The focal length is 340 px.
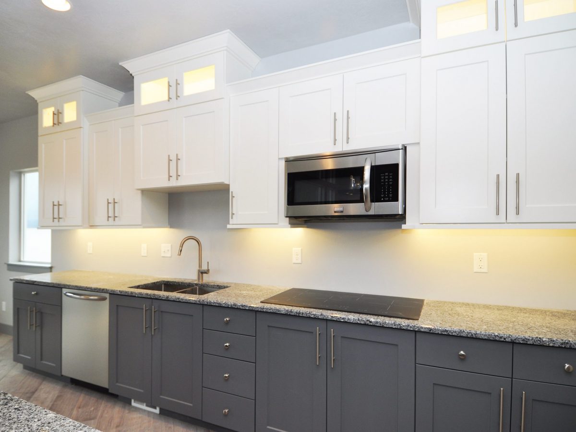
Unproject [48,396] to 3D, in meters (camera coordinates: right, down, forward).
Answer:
(-1.93, 1.45, 2.73)

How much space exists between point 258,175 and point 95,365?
6.46 feet

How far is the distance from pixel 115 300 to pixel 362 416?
74.9 inches

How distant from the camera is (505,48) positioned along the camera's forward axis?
1694 millimetres

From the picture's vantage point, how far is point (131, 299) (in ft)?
8.14

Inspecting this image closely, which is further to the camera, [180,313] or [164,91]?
[164,91]

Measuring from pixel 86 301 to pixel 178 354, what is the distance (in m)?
0.98

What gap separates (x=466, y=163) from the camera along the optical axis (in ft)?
5.75

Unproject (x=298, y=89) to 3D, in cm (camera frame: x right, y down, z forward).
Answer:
(7, -83, 221)

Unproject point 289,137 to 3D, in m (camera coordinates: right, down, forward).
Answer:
(0.01, -0.52, 2.24)

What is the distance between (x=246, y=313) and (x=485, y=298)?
4.67 ft

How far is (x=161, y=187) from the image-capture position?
2699mm

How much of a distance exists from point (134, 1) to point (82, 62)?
1081 millimetres

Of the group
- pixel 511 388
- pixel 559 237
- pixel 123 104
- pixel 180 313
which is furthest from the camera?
pixel 123 104

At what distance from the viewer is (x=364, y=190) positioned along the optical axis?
1.94 m

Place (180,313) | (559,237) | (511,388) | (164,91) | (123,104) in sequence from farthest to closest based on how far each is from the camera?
1. (123,104)
2. (164,91)
3. (180,313)
4. (559,237)
5. (511,388)

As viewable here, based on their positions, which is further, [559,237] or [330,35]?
[330,35]

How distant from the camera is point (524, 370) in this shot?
146cm

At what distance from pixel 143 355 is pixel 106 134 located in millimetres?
1938

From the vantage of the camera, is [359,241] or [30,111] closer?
[359,241]

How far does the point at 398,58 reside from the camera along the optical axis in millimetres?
1947

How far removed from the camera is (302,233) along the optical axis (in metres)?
2.53

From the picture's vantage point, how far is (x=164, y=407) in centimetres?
233
